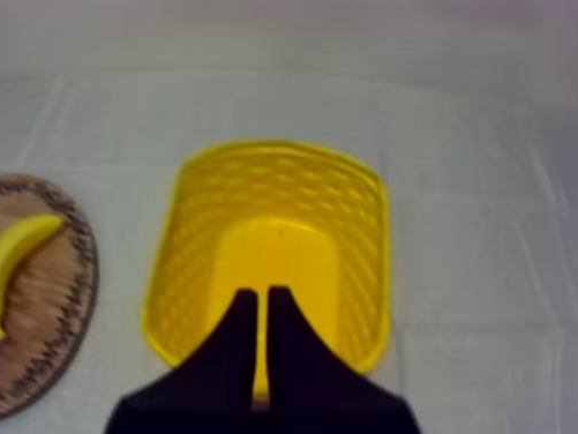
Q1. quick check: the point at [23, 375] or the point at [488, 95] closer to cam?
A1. point at [23, 375]

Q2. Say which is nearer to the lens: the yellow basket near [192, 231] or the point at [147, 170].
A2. yellow basket near [192, 231]

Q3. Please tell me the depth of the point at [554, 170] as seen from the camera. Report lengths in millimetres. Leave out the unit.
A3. 552

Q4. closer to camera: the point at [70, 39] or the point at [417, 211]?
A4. point at [417, 211]

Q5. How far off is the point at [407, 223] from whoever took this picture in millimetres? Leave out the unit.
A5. 488

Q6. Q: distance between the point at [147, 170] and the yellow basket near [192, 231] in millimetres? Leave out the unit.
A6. 153

